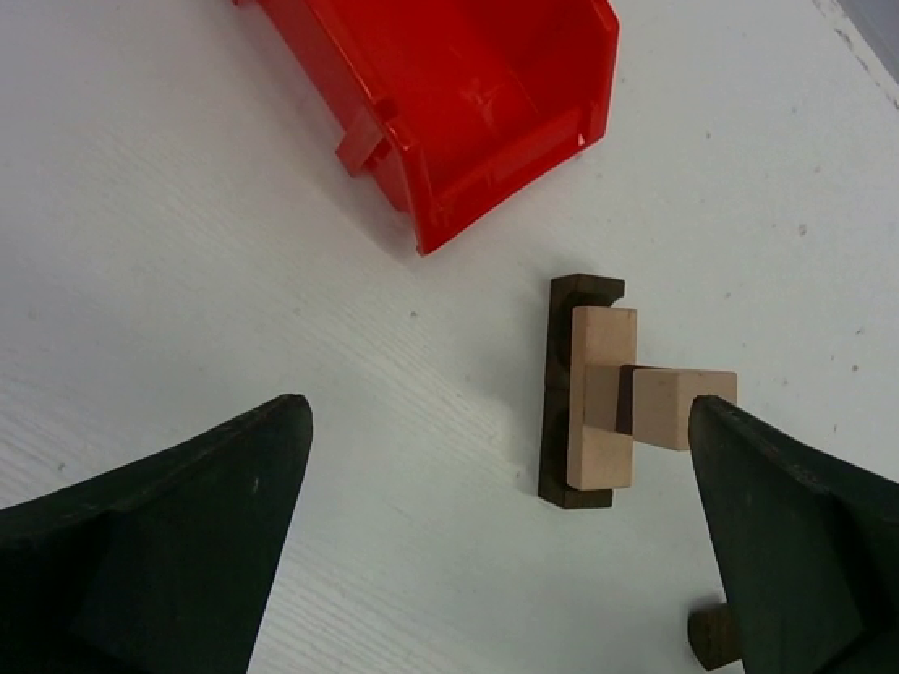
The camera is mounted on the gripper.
Input: If the camera had to face the tower squarely, which way would it rotate, left or right?
Output: Right.
Input: To push the tower toward the gripper, which side of it should your hand go on, right or left, as seen from the camera?
Output: Right.
Input: If the image is read out row by row starting from the top, is the tower reached before the dark cube at (708, 635)?
Output: Yes.
